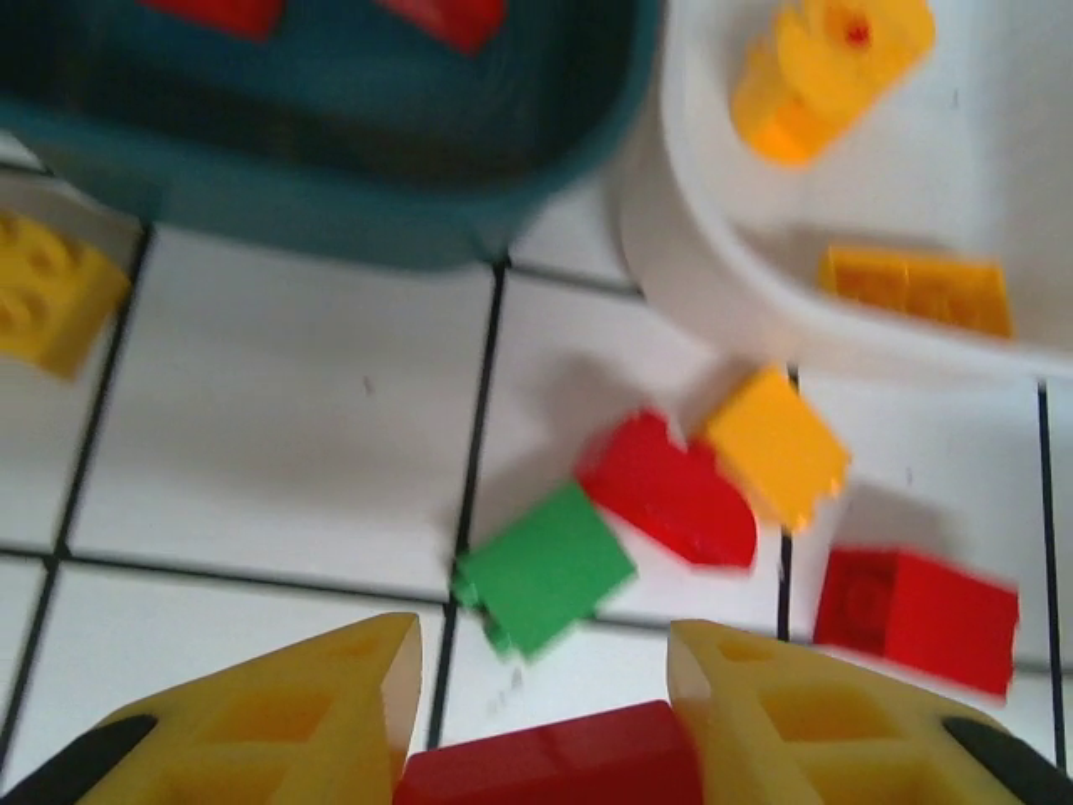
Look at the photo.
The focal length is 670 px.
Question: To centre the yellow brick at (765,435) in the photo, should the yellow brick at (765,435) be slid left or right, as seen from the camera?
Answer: left

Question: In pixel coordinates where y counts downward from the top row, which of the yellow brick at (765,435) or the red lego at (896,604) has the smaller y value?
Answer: the yellow brick

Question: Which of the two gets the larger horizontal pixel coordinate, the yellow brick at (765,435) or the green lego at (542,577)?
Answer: the yellow brick

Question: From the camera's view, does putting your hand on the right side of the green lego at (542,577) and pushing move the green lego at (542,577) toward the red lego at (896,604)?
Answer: no

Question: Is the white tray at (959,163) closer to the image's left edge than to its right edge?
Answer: no

